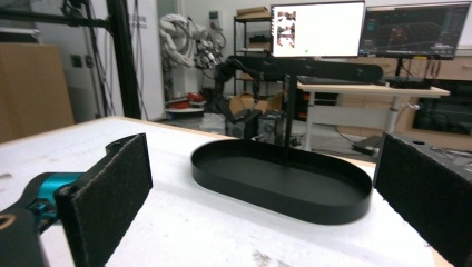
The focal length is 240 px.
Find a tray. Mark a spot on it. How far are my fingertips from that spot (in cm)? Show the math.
Where the fingertips would meet: pixel (254, 147), depth ~ 11.2 cm
Tray: pixel (302, 184), depth ~ 39.2 cm
Ahead = object depth - fingertip depth = 39.2 - 11.2 = 28.0 cm
Right of the fingertips ~ 9.9 cm
Down from the fingertips ~ 7.6 cm
Distance = sqrt(ahead**2 + right**2 + down**2) = sqrt(28.0**2 + 9.9**2 + 7.6**2) = 30.7 cm
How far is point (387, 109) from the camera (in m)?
1.763
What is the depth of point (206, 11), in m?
3.465
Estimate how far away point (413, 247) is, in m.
0.266
